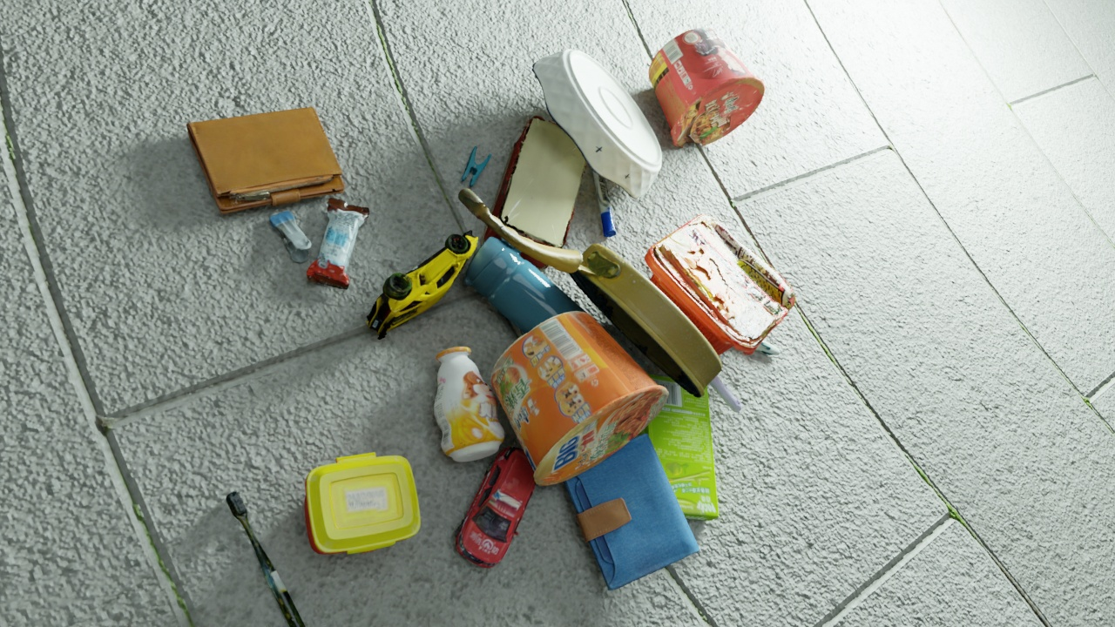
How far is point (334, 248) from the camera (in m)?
0.81
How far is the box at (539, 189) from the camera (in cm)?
92.4
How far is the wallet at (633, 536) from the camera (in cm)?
81.5
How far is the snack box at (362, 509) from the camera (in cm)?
69.6
